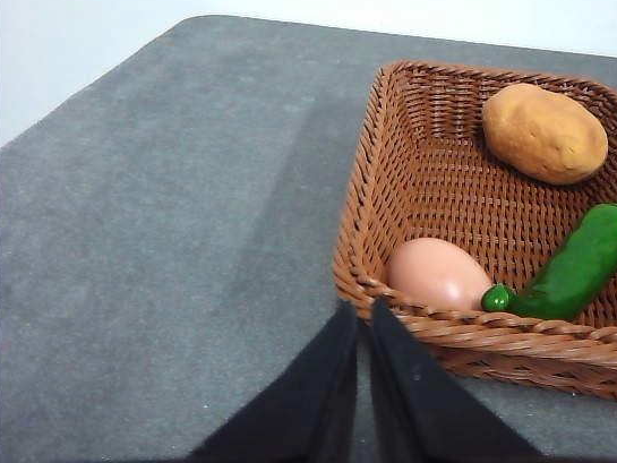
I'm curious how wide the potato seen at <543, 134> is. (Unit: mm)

About 63 millimeters, judging by the image.

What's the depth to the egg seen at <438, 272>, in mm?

Maybe 241 millimeters.

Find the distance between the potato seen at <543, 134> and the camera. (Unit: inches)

The camera is 13.8 inches from the potato seen at <543, 134>.

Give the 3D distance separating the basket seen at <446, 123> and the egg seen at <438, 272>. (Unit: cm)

It's about 21.8 centimeters.

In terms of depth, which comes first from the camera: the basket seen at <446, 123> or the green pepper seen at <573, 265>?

the green pepper

